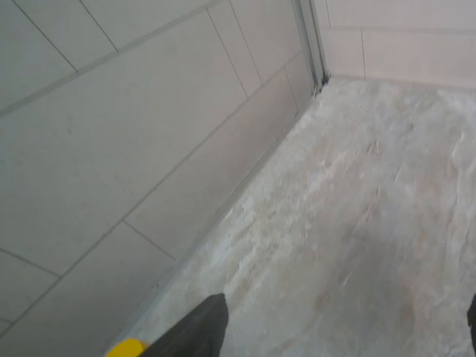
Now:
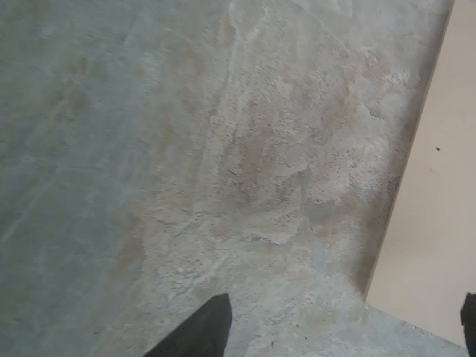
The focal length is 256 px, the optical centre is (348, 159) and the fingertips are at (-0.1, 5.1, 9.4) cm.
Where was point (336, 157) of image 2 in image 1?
out of view
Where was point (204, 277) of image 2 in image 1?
[459, 350]
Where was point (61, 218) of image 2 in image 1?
[368, 279]
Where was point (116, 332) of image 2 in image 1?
out of view
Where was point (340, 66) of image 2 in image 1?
out of view
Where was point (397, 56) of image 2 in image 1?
out of view
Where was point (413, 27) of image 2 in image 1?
out of view
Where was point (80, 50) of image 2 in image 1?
[375, 185]
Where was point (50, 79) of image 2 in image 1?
[362, 201]
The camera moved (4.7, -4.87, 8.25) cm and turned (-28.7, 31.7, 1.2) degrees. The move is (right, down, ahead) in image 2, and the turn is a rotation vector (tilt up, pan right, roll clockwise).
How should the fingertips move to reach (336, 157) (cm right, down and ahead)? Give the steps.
Same point in image 1: out of view, so can't triangulate
Depth ≈ 20.5 cm
Right of the camera = (x − centre x) × depth / focal length = (336 − 348) × 20.5 / 256 = -1.0 cm
Down from the camera = (y − centre y) × depth / focal length = (157 − 159) × 20.5 / 256 = -0.2 cm
Offset = (right, down, depth) − fingertips = (-1.0, -0.2, 20.5) − (-0.1, 5.1, 9.4) = (-0.9, -5.3, 11.1) cm
Between the fingers? no
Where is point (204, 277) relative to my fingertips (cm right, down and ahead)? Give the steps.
Same point in image 1: (459, 350)
Lens distortion: small
Corrected for the turn = (459, 350) rotated by (28.7, -31.7, -1.2) degrees = (304, 187)
Shift in x = 304 − 204 = 100 px
Pixels from centre = 304 − 348 = -44 px
Depth = (focal length × move right − pixels from centre × move ahead) / shift = (256 × 4.7 − (-44) × 8.25) / 100 = (1203.2 − (-363)) / 100 = 1566.2 / 100 = 15.7 cm
Right of the camera ≈ -8.8 cm
Down from the camera ≈ 6.7 cm
Offset = (right, down, depth) − fingertips = (-8.8, 6.7, 15.7) − (-0.1, 5.1, 9.4) = (-8.7, 1.6, 6.3) cm
Between the fingers? no
